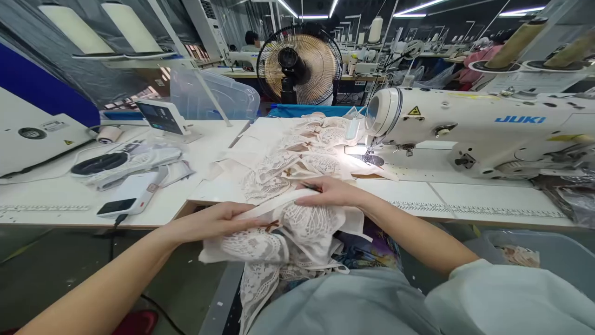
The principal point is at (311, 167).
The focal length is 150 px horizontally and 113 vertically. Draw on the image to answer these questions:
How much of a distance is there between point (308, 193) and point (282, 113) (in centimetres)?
76.3

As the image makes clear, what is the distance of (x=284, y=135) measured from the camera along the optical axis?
54.3 centimetres

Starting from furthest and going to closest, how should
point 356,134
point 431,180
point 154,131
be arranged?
point 154,131 → point 431,180 → point 356,134

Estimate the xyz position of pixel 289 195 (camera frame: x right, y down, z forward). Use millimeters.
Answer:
(-39, 64, 255)

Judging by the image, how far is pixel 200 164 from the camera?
44.4 centimetres

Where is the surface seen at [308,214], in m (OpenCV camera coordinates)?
(-0.005, 0.103, 0.243)

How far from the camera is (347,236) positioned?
505mm

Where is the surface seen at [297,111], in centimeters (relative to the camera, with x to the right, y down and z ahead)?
(-8.1, -42.6, 83.8)

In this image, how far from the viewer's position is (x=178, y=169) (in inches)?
17.04

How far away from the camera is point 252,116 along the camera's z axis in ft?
2.625

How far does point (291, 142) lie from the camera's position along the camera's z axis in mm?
466

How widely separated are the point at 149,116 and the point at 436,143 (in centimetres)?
97.7

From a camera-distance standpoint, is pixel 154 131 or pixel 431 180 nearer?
pixel 431 180

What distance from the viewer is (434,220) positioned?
12.94 inches

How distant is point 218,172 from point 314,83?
2.817 ft

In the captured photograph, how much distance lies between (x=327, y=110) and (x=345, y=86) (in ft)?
3.906

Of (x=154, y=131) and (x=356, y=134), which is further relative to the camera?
(x=154, y=131)

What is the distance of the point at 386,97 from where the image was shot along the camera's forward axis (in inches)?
10.00

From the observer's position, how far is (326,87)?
0.872 meters

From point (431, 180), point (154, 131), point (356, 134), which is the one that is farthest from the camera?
point (154, 131)

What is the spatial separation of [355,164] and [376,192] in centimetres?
11.9

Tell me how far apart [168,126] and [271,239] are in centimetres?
62.4

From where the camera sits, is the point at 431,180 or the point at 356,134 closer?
the point at 356,134
